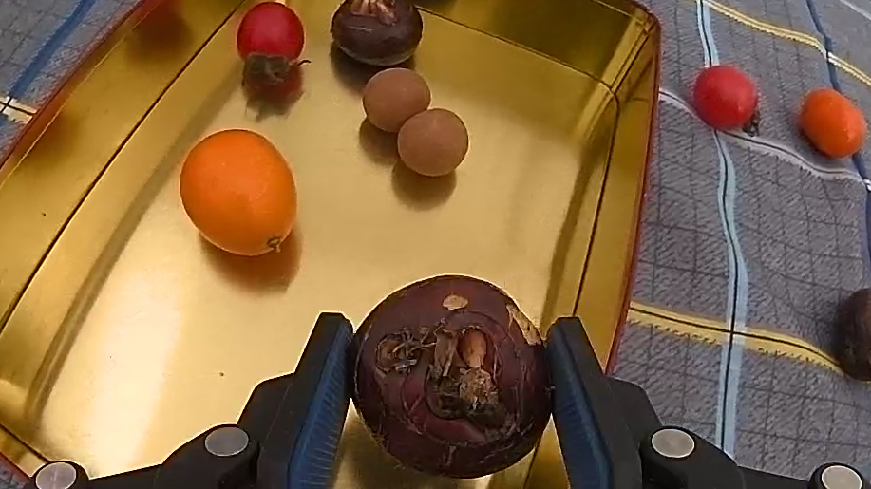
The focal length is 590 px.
The side of the image the gold tin tray @ (x=77, y=322) must move toward to reach the orange @ (x=236, y=176) is the right.
Which way the dark brown fruit @ (x=869, y=322) moves to reach the dark wrinkled fruit @ (x=446, y=360), left or right in the image: left.
Judged by distance to the camera, the dark wrinkled fruit @ (x=446, y=360) versus the dark brown fruit @ (x=869, y=322) is closer.
Pushing the orange @ (x=236, y=176) to the dark wrinkled fruit @ (x=446, y=360) moves it, in depth from the camera, closer
